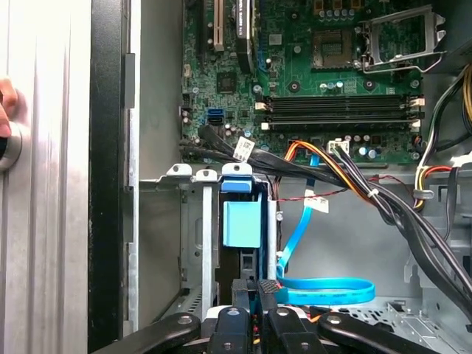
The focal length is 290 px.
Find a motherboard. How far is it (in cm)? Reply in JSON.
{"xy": [279, 73], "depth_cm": 30.9}
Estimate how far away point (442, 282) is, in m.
0.186
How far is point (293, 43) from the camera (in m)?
0.308
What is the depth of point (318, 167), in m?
0.259
